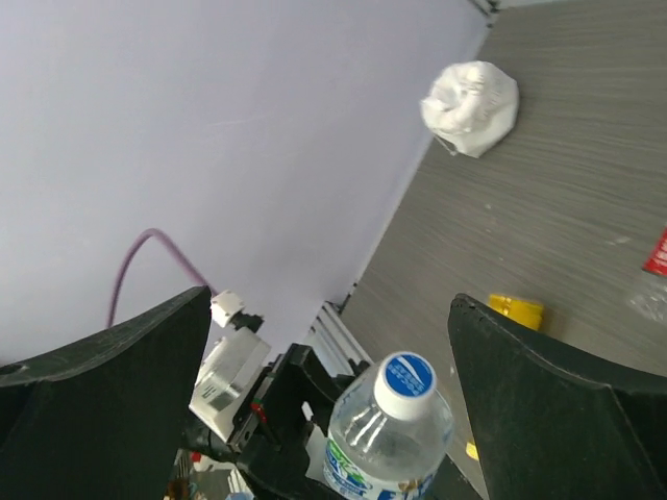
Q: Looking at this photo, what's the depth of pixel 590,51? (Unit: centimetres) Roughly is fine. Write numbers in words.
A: sixty centimetres
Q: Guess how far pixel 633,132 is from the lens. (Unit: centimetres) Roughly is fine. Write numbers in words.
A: fifty-one centimetres
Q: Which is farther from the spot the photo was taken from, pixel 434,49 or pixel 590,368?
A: pixel 434,49
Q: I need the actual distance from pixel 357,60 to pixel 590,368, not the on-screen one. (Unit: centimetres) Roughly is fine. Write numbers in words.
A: eighty centimetres
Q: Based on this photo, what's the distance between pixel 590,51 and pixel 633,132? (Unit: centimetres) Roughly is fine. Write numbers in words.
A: seventeen centimetres
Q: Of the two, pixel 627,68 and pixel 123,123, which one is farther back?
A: pixel 123,123
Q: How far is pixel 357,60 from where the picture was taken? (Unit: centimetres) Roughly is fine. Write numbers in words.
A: seventy-eight centimetres
